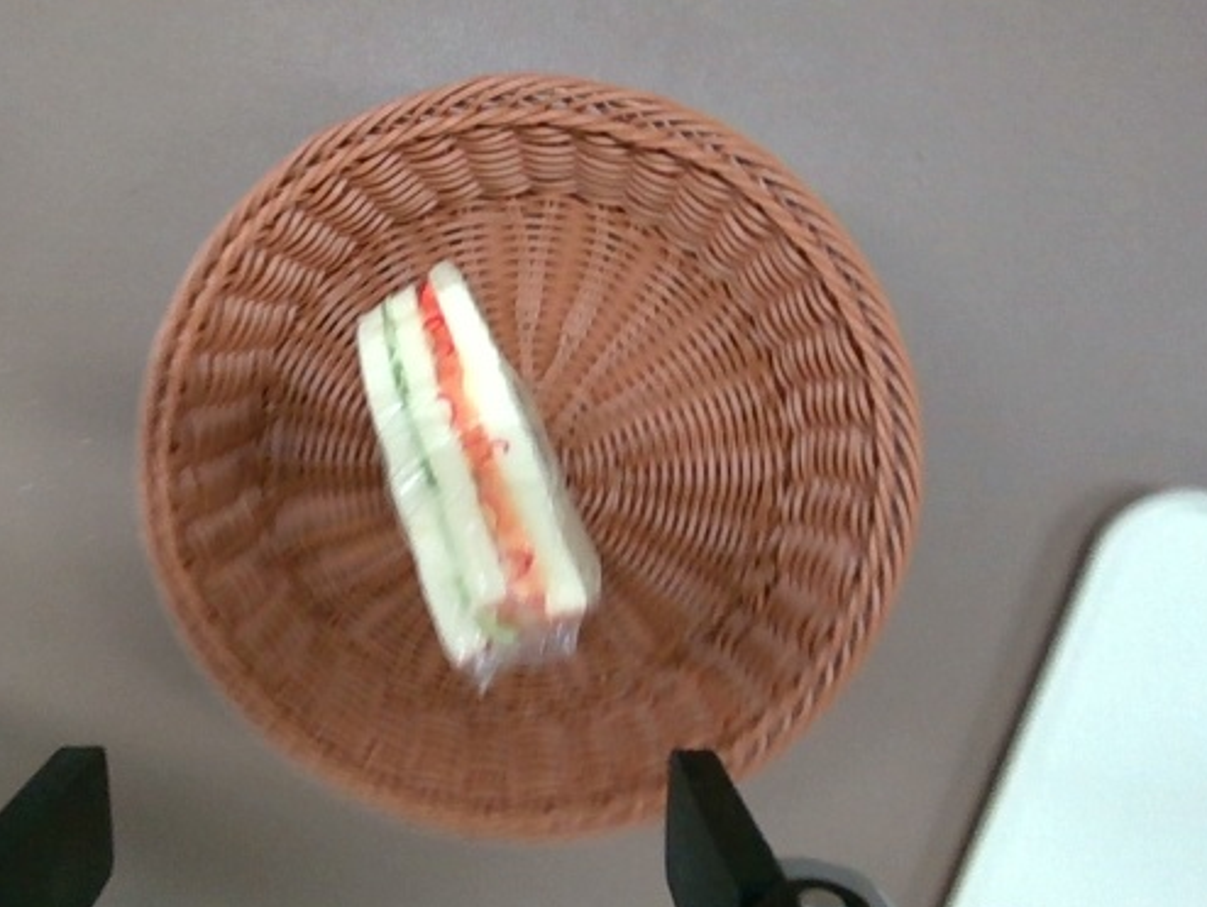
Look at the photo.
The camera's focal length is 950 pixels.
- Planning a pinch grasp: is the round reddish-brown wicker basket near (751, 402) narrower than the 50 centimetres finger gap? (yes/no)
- Yes.
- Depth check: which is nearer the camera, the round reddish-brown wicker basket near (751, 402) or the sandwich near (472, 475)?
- The sandwich, it seems.
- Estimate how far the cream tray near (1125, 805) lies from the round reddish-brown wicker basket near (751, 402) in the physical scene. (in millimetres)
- Approximately 257 millimetres.
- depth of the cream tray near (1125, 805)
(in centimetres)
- That's 42.3 centimetres.
